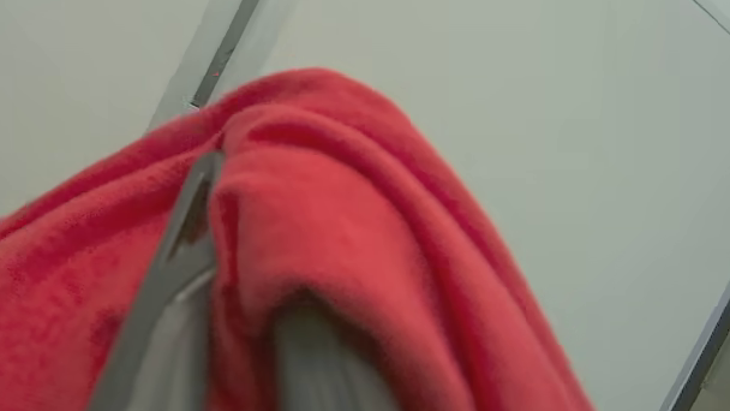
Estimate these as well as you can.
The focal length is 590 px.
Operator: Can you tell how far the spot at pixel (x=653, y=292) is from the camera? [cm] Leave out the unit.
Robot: 113.0
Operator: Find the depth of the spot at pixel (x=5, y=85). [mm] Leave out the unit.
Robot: 524
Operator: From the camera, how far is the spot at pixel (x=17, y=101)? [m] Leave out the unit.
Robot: 0.535
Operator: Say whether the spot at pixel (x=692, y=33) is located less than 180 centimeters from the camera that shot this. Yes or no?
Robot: Yes
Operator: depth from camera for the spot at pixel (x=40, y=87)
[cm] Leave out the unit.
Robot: 54.2
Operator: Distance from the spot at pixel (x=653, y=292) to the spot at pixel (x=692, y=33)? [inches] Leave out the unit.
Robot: 16.7
